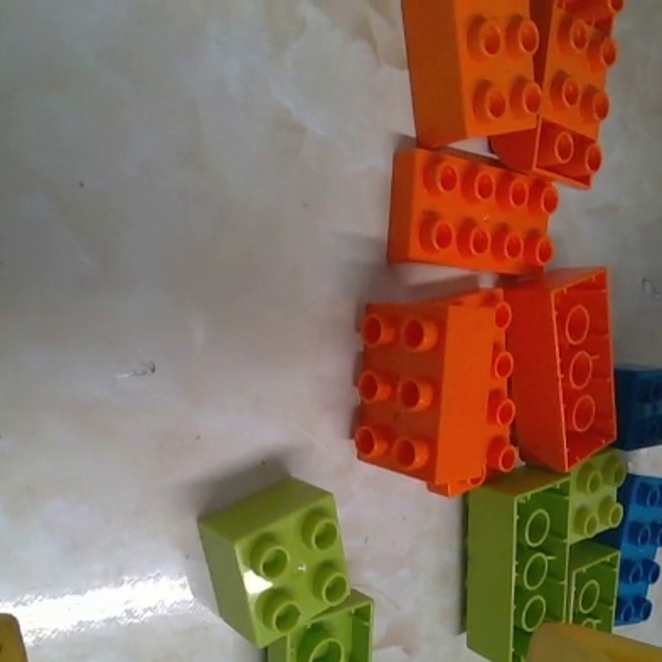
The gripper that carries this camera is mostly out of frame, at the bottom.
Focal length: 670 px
Euclidean distance to the square lime green brick near (516, 514) from fingertips (m): 0.142
the square green lego near (273, 546) camera distance (m): 0.160
the orange brick near (438, 408) distance (gripper tips) (m): 0.097
